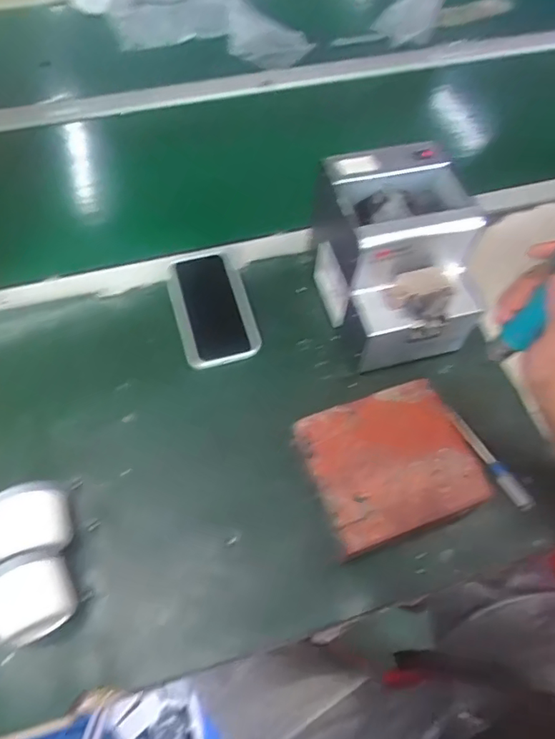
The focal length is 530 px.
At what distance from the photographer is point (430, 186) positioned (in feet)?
1.860

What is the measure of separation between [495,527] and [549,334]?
0.206 metres

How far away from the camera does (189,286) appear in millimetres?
602

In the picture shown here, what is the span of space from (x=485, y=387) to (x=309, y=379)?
0.188 meters

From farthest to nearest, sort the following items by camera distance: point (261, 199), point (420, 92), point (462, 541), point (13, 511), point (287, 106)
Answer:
point (261, 199) → point (420, 92) → point (287, 106) → point (462, 541) → point (13, 511)

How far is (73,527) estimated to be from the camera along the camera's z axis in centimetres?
46.4

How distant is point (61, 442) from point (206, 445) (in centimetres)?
14.4

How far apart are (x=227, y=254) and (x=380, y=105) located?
1.710 ft

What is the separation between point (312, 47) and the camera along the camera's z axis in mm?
914

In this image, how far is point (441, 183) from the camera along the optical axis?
0.569 meters

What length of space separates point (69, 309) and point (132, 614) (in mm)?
315

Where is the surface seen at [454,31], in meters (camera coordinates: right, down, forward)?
(0.329, -0.628, 0.981)

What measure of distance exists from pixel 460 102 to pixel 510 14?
0.254m

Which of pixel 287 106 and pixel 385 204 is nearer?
pixel 385 204

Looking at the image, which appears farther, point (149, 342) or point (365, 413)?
point (149, 342)

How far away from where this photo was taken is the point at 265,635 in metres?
0.453

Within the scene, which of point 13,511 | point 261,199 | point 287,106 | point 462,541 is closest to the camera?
point 13,511

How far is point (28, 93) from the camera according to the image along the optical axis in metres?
0.992

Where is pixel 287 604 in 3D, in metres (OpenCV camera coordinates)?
(0.009, 0.207, 0.464)

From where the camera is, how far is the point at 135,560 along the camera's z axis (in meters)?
0.470

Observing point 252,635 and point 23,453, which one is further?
point 23,453

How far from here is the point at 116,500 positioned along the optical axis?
49.6 centimetres

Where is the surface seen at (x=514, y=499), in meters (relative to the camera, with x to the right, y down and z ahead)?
(0.230, 0.127, 0.512)
